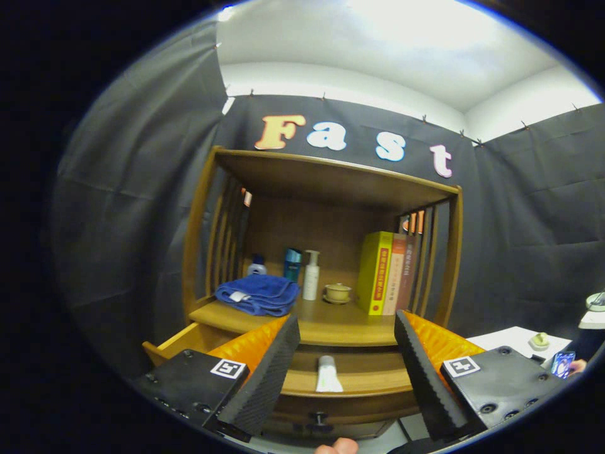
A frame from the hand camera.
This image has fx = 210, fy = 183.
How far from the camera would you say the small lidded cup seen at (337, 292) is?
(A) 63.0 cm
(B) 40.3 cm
A
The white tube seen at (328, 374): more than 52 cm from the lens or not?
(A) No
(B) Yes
A
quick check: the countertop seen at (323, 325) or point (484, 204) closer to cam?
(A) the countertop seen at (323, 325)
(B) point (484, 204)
A
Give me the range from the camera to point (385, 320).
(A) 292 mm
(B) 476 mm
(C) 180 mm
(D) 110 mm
B
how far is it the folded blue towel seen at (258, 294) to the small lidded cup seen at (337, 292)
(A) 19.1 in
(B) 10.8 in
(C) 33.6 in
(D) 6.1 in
B
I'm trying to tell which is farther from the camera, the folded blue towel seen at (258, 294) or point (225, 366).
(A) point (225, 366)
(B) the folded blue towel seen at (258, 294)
B
